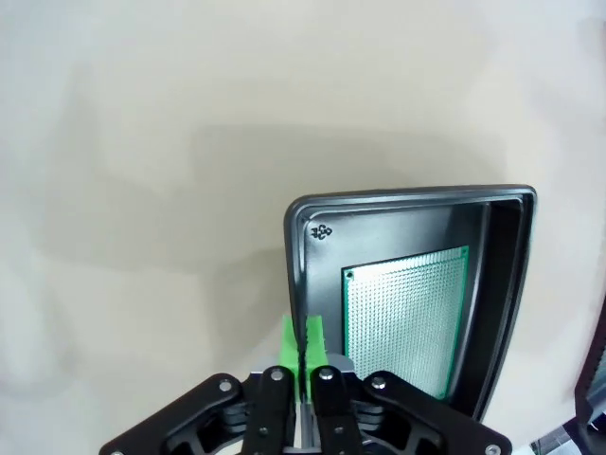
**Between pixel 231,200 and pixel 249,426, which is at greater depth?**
pixel 231,200

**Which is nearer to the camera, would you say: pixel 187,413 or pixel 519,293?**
pixel 187,413

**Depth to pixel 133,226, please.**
around 7.0in

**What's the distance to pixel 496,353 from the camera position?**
around 6.5in

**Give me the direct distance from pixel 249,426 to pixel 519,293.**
around 5.9in

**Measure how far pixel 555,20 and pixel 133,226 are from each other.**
around 13.1in

